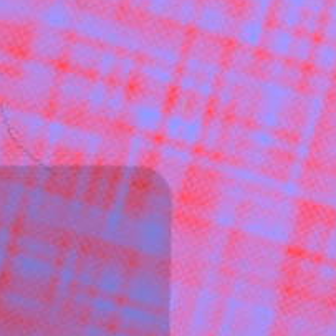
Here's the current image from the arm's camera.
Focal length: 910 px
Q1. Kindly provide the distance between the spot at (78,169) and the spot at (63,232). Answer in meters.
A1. Somewhere around 0.012 meters.

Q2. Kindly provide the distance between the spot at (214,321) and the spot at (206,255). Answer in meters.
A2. Somewhere around 0.013 meters.

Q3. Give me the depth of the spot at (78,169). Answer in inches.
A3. It's 6.6 inches away.

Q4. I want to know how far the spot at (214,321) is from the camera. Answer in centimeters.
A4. Close to 17.0 centimeters.

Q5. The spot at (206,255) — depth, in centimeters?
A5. It's 16.8 centimeters away.

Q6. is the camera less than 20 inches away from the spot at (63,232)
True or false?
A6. true

